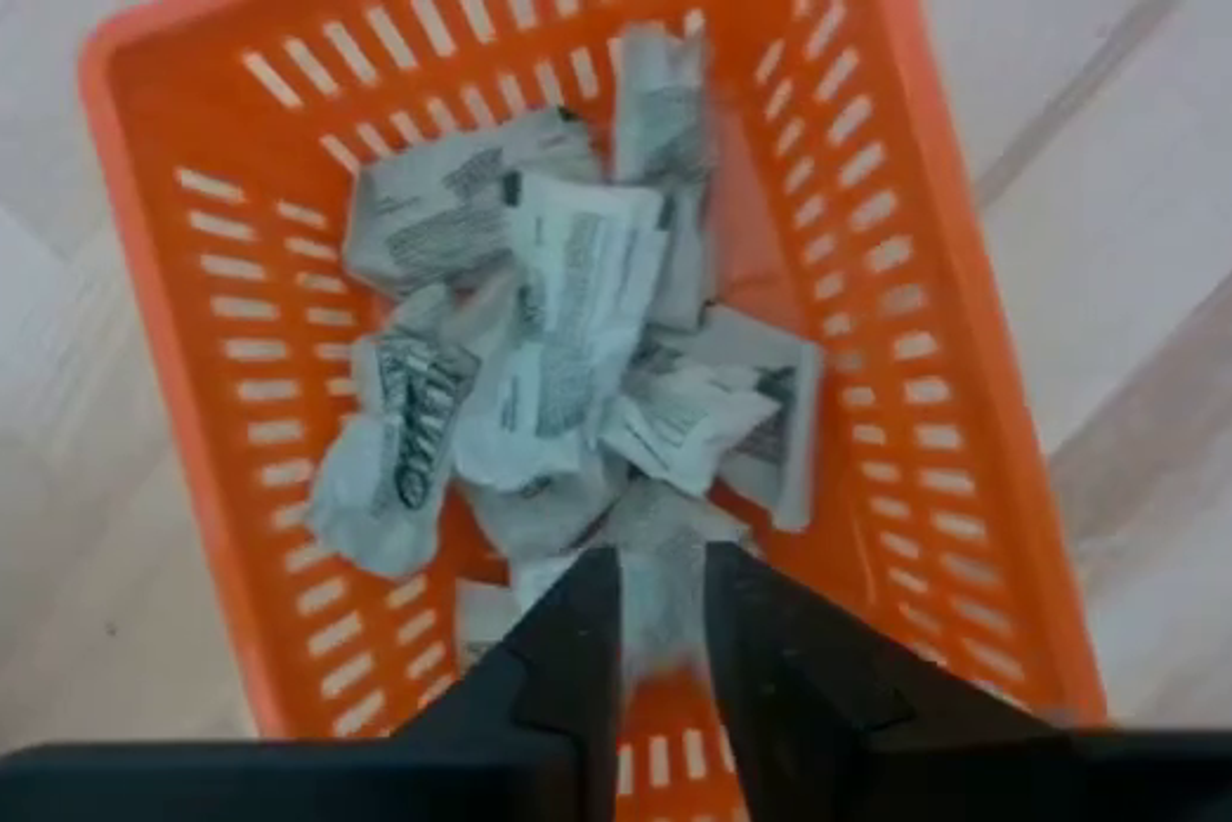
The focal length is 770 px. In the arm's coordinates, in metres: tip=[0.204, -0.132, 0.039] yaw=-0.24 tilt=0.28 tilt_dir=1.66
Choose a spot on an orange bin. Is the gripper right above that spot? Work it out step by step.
Orange bin: at (256, 95)
Where the gripper would land: (656, 515)
Gap right in the image ~ -0.065 m
Gap up in the image ~ 0.074 m
Image right, in the arm's axes = (cos(yaw), sin(yaw)) = (cos(-0.24), sin(-0.24)) = (0.971, -0.238)
Image up, in the arm's axes = (-sin(yaw), cos(yaw)) = (0.238, 0.971)
Move = gap right * image right + gap up * image up = -0.065 * (0.971, -0.238) + 0.074 * (0.238, 0.971) = (-0.046, 0.087) m
New position = tip + move = (0.204, -0.132) + (-0.046, 0.087) = (0.158, -0.045) m
Length of the move = sqrt((-0.046)**2 + 0.087**2) = 0.098 m
Lined up (within 0.02 m)? 0.098 >= 0.02, so no
